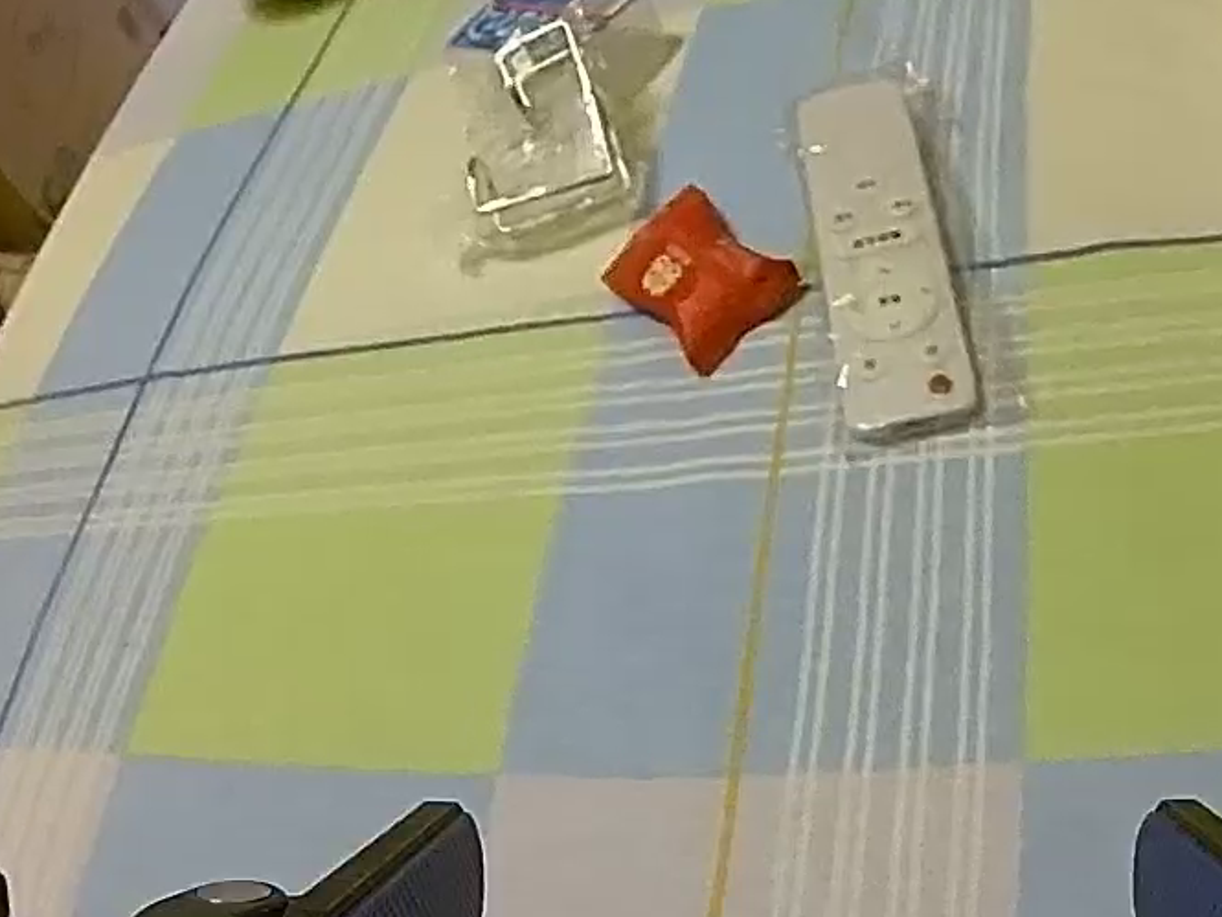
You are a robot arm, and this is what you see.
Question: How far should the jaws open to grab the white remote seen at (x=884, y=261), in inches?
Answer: Maybe 1.6 in.

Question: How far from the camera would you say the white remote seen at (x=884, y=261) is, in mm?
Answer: It's 424 mm away.

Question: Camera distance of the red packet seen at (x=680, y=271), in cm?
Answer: The camera is 44.5 cm from the red packet seen at (x=680, y=271).

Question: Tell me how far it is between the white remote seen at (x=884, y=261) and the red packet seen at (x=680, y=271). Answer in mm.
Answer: My estimate is 69 mm.

